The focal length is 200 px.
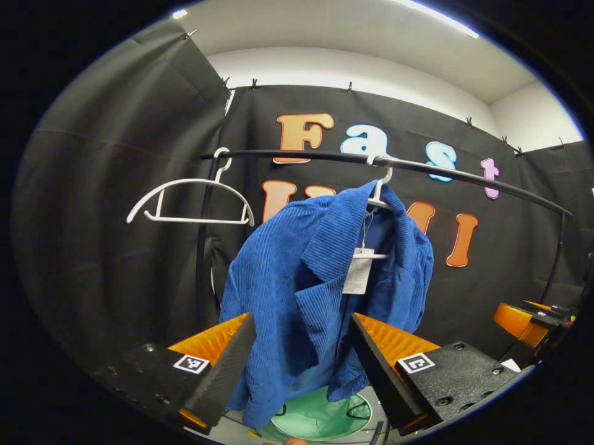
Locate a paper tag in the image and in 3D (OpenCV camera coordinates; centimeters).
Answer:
(356, 272), at (10.2, 9.8, 31.8)

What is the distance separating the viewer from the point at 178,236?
2.325 ft

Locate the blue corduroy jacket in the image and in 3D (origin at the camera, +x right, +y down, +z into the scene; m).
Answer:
(312, 290), at (0.017, 0.091, 0.218)

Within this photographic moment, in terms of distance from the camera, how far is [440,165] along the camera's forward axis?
707 mm

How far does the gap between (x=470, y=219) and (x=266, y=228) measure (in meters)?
0.950

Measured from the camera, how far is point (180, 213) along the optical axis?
2.333 ft

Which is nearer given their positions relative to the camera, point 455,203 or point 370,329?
point 370,329

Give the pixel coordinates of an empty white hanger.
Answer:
[191,201]

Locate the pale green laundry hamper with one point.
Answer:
[321,420]

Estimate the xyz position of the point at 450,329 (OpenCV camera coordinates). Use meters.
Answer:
(0.823, 0.661, 0.668)

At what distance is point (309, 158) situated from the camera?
33.6 centimetres

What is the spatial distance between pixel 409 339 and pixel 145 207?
0.747m

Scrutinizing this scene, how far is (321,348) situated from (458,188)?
922 millimetres

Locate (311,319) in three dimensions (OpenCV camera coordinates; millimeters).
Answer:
(17, 136, 218)

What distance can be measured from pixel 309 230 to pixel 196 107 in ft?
2.879

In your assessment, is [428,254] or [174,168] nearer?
[428,254]

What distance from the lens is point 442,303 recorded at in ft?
2.273

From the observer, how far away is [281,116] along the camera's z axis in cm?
85.2

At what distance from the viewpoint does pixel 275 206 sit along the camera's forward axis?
868 mm

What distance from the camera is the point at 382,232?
318 millimetres

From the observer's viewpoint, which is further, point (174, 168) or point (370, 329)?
point (174, 168)

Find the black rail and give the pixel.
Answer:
(466,179)
